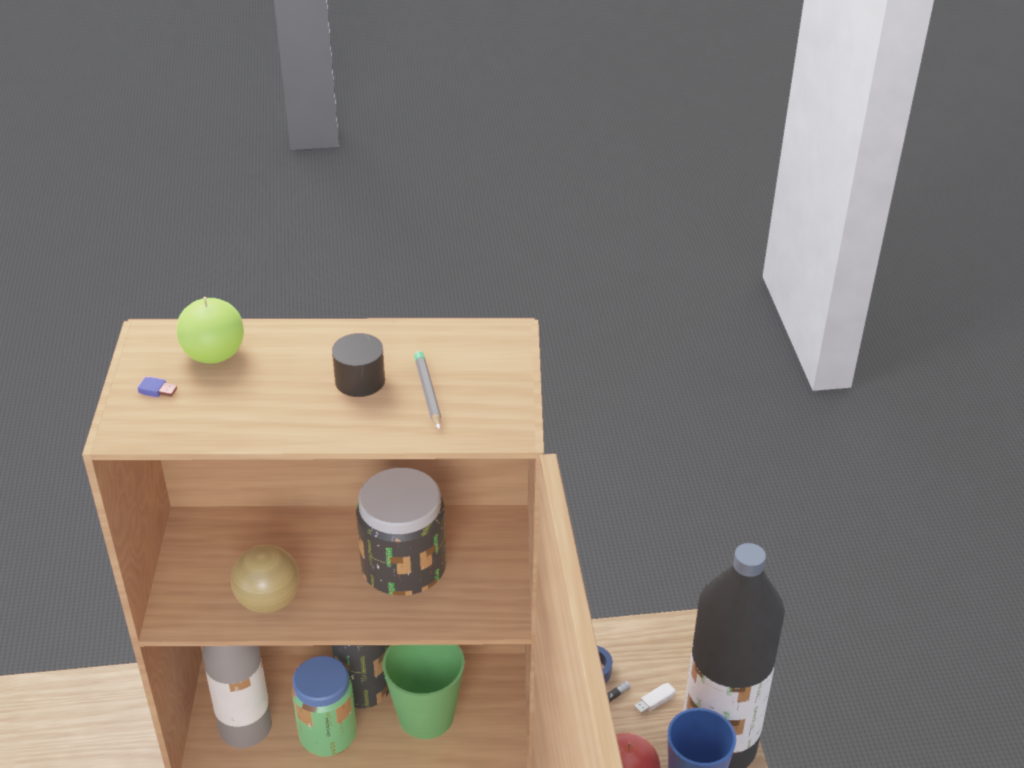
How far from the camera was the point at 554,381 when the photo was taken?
9.967 feet

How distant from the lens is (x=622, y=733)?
5.077 ft

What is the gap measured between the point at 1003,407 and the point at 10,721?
212.9 centimetres

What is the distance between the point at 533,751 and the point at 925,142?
8.982ft

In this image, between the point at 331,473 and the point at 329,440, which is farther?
the point at 331,473

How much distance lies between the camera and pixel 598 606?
256.6cm

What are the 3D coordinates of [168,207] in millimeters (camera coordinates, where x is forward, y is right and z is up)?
(3532, -853, 438)

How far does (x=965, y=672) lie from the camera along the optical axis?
8.066ft

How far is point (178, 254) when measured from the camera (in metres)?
3.381

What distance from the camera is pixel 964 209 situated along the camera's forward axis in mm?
3548

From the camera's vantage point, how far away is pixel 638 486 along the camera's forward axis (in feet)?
9.182

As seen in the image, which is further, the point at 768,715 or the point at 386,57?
the point at 386,57

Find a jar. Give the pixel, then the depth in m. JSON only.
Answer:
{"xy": [324, 706], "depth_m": 1.521}

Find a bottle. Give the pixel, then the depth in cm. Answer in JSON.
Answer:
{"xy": [238, 693], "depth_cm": 152.7}

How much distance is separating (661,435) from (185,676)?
4.904ft

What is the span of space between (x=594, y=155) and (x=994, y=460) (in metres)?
1.375

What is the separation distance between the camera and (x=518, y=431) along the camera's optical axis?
1.247 m

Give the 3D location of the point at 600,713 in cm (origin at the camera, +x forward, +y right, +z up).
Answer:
(102.1, 6.4, -23.6)

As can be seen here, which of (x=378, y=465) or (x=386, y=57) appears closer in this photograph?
(x=378, y=465)
